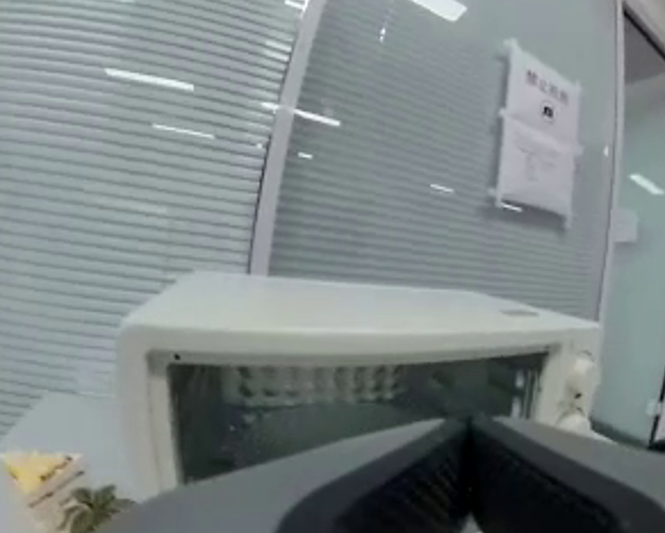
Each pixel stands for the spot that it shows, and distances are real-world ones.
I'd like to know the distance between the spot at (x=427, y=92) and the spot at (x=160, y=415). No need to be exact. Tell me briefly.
About 30 inches.
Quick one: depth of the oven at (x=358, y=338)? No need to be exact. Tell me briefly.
Roughly 9 inches.
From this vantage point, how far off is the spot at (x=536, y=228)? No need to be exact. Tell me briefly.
I'd say 32 inches.
